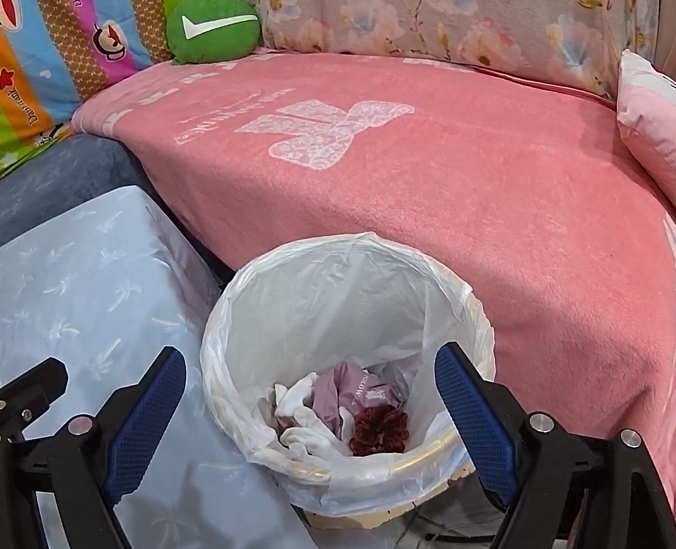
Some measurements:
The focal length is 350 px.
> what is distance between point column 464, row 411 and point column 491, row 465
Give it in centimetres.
Somewhere around 2.1 centimetres.
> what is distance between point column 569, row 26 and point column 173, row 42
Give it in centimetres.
Somewhere around 124.9 centimetres.
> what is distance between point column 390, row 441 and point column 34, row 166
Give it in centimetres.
Somewhere around 112.4 centimetres.
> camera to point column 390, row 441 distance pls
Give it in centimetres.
The camera is 38.1 centimetres from point column 390, row 441.
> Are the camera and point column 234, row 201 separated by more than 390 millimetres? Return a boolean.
true
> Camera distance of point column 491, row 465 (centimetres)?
7.3 centimetres.
